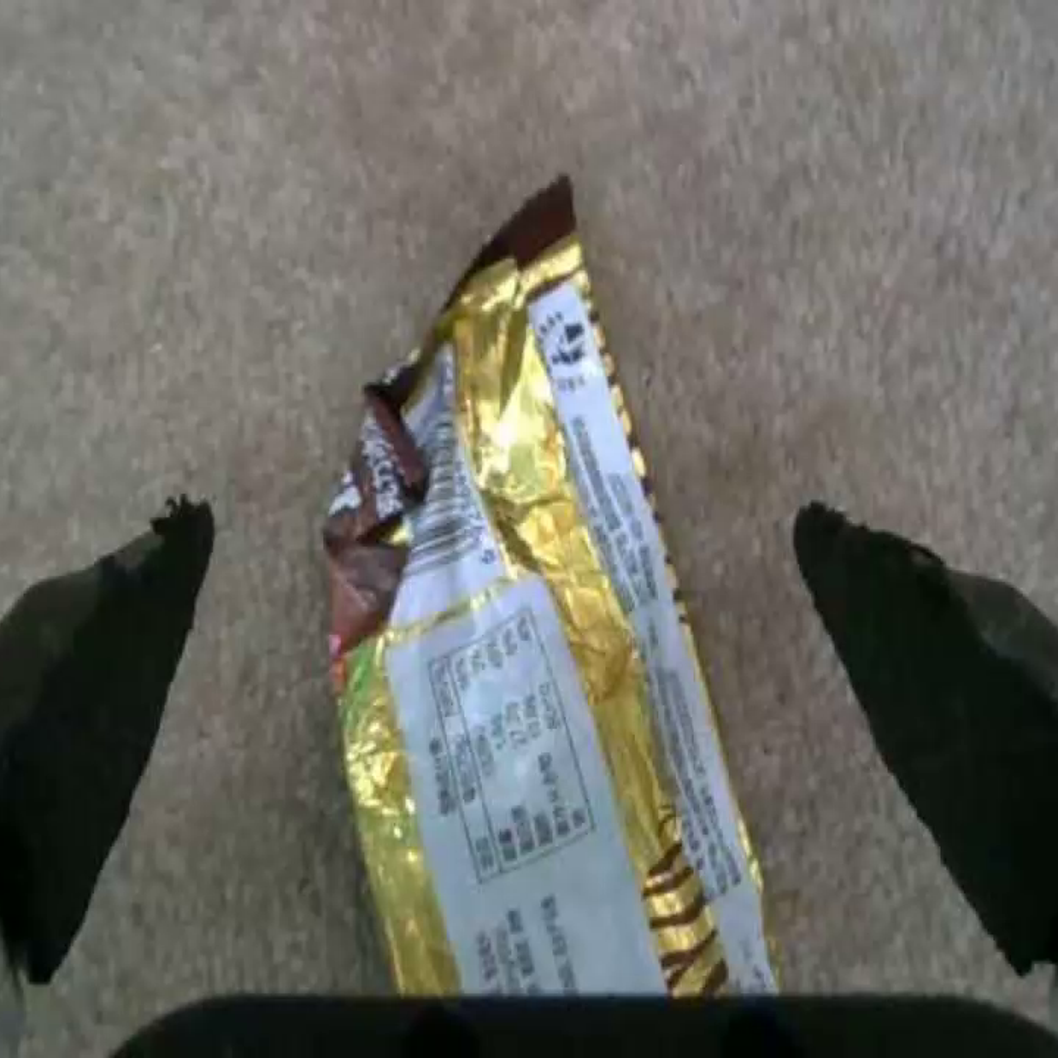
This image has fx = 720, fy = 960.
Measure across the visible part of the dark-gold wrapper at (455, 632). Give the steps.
Actual size ~ 7.1 cm
Edges: (332, 662), (675, 581)
Size in pixels = sqrt((675 - 332)**2 + (662 - 581)**2) = 352 px
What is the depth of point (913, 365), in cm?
15.2
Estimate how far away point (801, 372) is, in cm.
15.3
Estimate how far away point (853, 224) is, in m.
0.15
